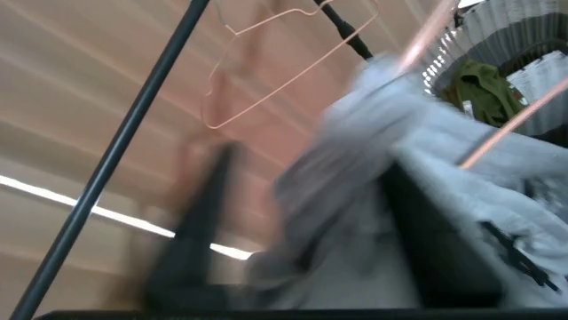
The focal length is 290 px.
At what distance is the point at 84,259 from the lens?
1.855 ft

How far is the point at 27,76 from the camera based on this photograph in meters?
0.481

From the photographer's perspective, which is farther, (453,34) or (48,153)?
(453,34)

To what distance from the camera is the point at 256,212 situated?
2.675ft

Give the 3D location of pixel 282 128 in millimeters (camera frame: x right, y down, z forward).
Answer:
(7, -83, 819)

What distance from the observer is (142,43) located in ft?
1.932

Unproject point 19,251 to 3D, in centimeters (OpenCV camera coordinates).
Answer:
(-46.1, 16.6, 51.3)

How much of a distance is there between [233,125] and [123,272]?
16.25 inches

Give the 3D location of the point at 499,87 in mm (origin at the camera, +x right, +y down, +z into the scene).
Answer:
(519, -165, 682)

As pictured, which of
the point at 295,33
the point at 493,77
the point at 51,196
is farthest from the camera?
the point at 295,33

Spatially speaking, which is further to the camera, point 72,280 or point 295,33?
point 295,33

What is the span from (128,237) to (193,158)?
8.11 inches

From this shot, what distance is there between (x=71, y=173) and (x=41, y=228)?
0.346 feet

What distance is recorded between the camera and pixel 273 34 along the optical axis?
0.790m

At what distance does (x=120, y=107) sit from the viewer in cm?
56.5

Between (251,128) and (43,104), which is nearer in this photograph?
(43,104)

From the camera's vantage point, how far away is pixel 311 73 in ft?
2.918

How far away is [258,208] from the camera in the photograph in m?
0.813

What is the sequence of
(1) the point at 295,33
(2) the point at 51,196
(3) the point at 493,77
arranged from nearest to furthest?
(2) the point at 51,196, (3) the point at 493,77, (1) the point at 295,33

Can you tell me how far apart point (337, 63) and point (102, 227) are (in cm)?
80.0

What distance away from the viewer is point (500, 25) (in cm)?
91.0

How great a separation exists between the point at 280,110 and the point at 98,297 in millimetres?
588

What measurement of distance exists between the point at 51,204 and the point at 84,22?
1.081 feet
